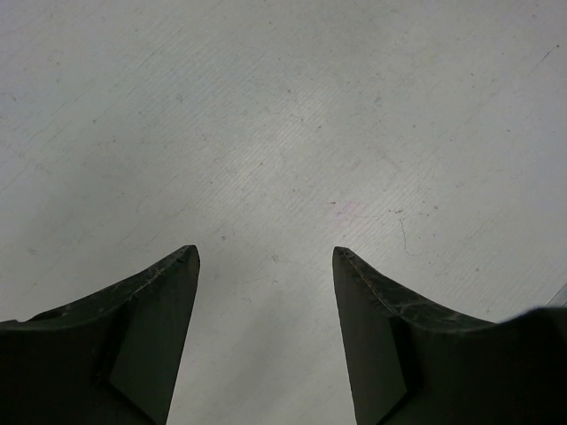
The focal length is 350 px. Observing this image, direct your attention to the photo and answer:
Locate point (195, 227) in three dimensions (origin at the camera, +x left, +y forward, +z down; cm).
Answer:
(6.6, 28.2, 1.0)

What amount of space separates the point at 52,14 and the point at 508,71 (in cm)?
38.7

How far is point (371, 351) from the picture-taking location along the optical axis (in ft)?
0.282

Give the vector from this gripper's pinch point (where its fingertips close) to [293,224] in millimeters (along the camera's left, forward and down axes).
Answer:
(-19, 139, -10)

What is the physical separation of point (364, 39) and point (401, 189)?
0.432ft

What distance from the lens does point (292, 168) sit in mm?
289

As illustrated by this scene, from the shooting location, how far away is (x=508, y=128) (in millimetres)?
304

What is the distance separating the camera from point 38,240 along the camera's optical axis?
272 millimetres

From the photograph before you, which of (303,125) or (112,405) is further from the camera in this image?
(303,125)

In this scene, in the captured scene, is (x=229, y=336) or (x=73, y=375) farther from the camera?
(x=229, y=336)

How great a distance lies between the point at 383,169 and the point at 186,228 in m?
0.171

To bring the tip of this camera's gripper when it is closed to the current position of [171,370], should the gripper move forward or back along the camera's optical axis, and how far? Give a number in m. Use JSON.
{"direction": "back", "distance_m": 0.035}

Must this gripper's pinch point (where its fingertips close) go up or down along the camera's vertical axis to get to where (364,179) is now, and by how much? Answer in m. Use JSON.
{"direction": "up", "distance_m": 0.048}

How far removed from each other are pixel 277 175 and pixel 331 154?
49mm

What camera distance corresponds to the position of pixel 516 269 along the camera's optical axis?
0.997 feet

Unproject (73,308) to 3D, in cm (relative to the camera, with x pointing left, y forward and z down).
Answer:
(4.8, 8.2, 2.2)

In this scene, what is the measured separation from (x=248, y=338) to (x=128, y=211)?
142 mm

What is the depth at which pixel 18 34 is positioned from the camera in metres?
0.272

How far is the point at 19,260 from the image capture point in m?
0.270

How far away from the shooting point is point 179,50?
0.282m

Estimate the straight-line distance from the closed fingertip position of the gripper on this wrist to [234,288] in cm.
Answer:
14.4

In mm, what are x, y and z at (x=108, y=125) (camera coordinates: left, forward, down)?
(135, 277, -73)

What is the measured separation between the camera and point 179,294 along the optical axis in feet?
0.399

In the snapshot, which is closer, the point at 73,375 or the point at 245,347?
the point at 73,375

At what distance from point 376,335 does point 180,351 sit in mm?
72
